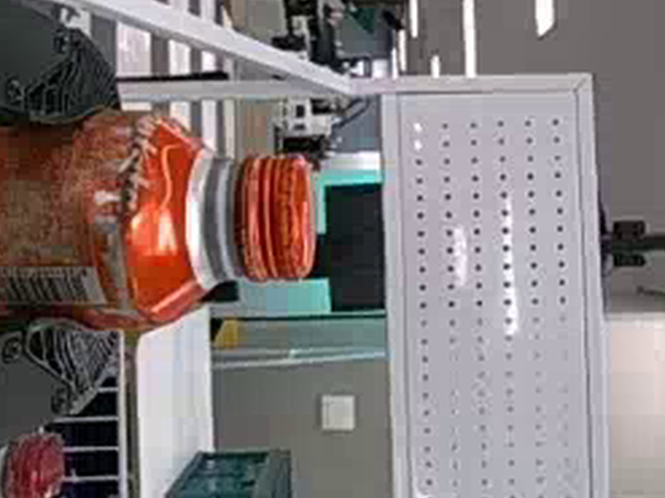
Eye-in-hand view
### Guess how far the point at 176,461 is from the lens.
4.6 ft

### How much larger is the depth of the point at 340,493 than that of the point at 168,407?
2.7 ft

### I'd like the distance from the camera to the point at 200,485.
4.5 ft

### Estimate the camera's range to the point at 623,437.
7.0 ft

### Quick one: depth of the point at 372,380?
7.1 ft

